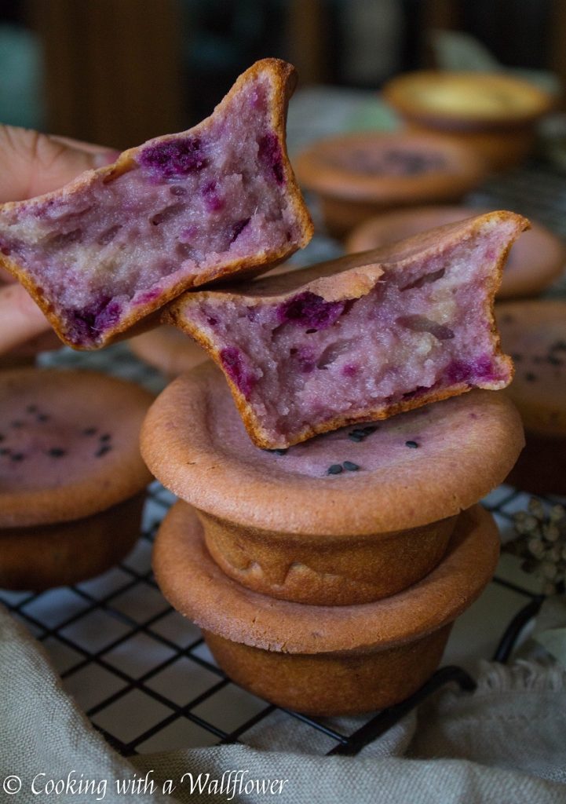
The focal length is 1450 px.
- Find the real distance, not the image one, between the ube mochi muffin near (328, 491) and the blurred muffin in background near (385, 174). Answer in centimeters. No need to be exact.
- 30 cm
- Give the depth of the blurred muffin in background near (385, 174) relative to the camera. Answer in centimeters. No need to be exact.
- 58 cm
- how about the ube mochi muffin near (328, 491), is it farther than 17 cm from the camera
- Yes
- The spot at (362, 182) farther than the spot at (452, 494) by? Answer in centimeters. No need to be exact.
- 27 cm
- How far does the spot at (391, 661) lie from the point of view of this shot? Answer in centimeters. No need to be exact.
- 33 cm
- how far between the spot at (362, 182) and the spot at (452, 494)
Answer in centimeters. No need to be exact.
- 28 cm
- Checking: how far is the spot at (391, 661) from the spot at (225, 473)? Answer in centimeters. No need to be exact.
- 6 cm
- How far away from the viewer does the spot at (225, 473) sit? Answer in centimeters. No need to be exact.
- 31 cm
